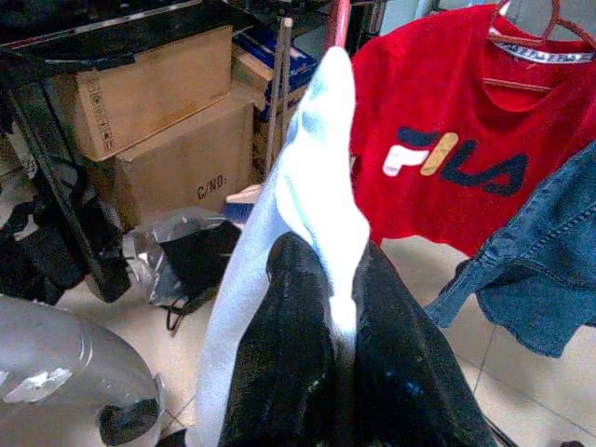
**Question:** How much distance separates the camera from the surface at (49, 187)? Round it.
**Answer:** 81 cm

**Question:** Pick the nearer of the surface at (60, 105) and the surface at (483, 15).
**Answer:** the surface at (483, 15)

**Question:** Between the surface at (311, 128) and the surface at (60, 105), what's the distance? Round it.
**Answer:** 90 cm

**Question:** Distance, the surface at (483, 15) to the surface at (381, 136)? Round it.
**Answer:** 19 cm

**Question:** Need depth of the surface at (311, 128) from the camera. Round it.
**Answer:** 10 cm

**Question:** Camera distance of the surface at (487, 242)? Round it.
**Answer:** 41 cm

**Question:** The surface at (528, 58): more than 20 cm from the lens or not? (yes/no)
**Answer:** yes

